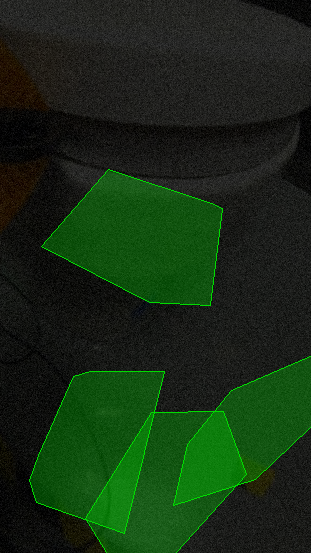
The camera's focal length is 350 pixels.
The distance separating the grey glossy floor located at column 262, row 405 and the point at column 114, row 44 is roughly 18.8 inches.
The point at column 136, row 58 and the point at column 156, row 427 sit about 16.2 inches from each other.
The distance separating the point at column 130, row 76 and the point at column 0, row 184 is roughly 2.9 inches.
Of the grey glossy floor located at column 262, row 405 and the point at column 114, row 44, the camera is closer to the point at column 114, row 44.
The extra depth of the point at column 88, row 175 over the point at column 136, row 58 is 1.2 inches.
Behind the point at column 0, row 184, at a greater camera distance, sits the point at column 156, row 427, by 12.1 inches.
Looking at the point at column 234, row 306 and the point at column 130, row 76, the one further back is the point at column 234, row 306.
